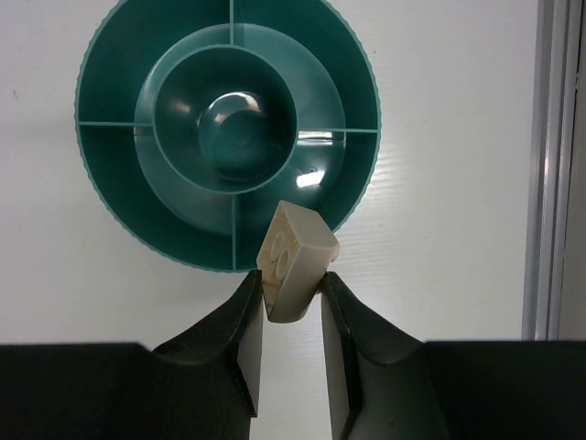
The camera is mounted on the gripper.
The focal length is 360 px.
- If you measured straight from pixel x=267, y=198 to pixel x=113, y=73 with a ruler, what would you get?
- 11.4 centimeters
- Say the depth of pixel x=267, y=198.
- 24.7 centimeters
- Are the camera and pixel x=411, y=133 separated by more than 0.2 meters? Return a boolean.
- true
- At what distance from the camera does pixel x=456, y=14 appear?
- 26.3 centimeters
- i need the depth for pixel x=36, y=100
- 25.1 centimeters
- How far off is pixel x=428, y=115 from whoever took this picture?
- 27.5 centimeters
